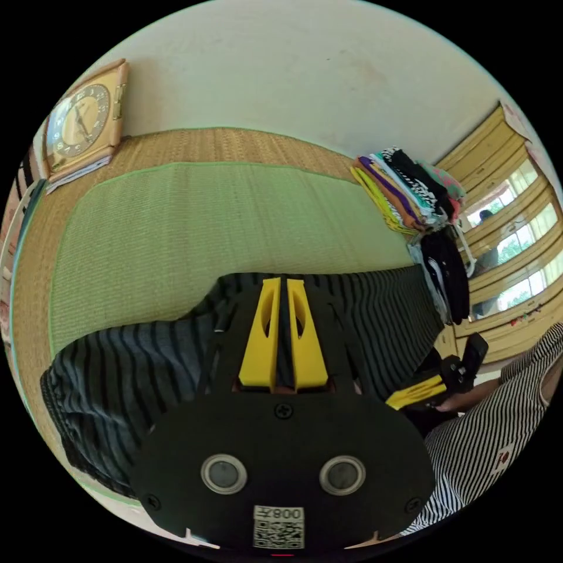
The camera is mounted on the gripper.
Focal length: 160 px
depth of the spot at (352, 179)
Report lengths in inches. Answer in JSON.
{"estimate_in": 30.1}

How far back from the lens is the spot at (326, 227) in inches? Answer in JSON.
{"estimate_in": 20.1}

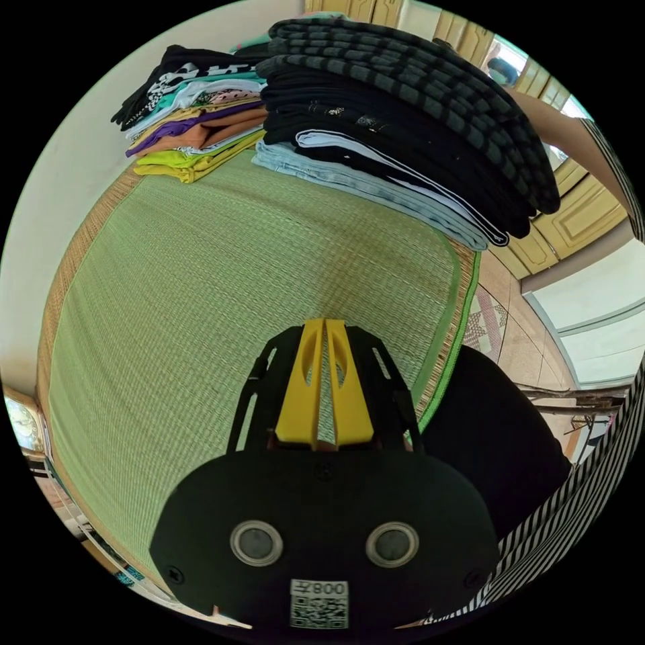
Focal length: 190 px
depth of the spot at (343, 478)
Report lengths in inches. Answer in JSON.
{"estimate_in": 1.8}

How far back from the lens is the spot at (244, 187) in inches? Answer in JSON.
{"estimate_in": 11.5}

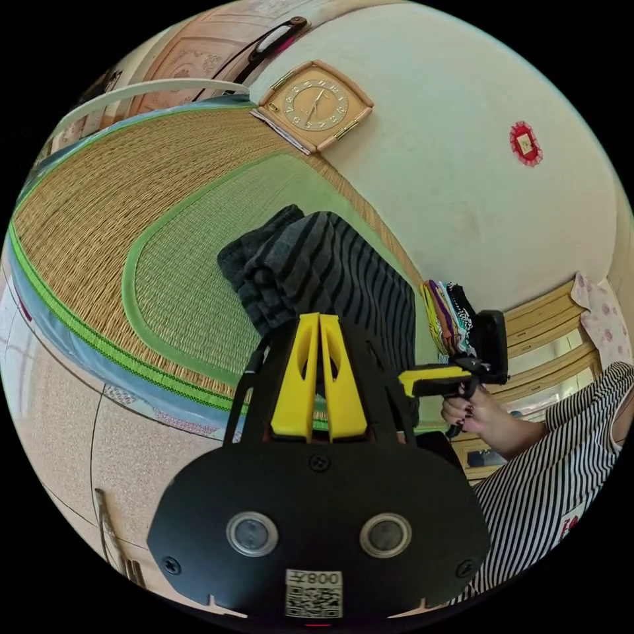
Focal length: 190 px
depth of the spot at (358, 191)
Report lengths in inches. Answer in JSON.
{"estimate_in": 39.5}

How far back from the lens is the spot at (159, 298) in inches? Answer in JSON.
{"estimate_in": 7.4}

